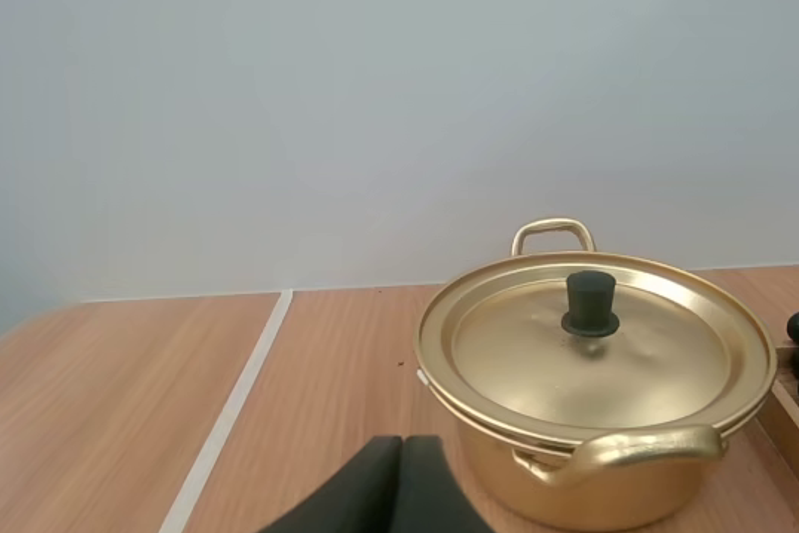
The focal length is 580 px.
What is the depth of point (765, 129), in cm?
43.7
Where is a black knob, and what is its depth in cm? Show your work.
Location: (590, 290)
Opposite edges: (590, 270), (590, 336)
Span in the image = 336 - 270 = 66 px
Actual span ~ 3.1 cm
Depth = focal length * actual span / span in the image = 580 * 3.1 / 66 = 27.2 cm
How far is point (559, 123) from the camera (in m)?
0.431
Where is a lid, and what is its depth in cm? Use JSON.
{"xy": [551, 363], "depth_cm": 26.5}
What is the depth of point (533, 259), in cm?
35.3
